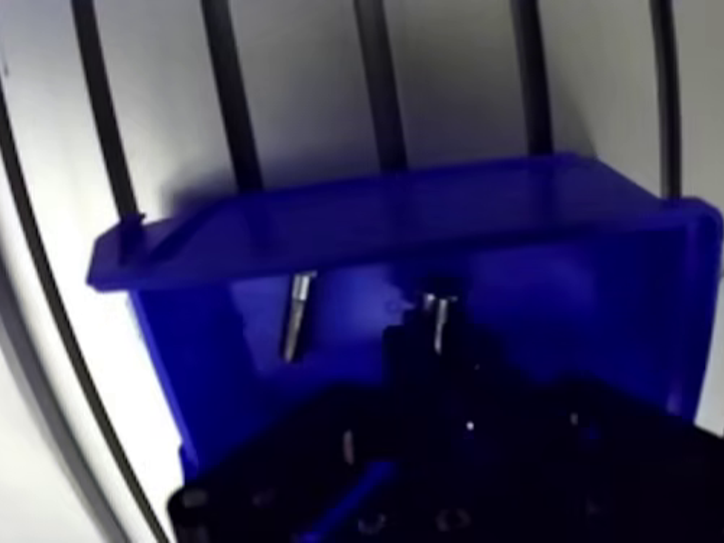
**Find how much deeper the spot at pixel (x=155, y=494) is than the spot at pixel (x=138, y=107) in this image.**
It's 0.074 metres deeper.

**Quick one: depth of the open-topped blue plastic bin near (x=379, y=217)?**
That's 0.139 metres.

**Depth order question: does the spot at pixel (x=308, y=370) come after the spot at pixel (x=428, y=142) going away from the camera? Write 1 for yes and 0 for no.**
1

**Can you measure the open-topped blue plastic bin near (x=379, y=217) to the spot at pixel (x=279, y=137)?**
Roughly 0.061 metres in a straight line.

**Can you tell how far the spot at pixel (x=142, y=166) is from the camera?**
Estimated at 0.187 metres.

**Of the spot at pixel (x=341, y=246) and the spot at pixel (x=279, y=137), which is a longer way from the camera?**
Looks like the spot at pixel (x=279, y=137).

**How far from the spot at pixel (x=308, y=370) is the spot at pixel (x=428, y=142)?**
roughly 0.097 metres

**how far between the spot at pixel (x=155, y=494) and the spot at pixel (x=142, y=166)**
approx 0.167 metres

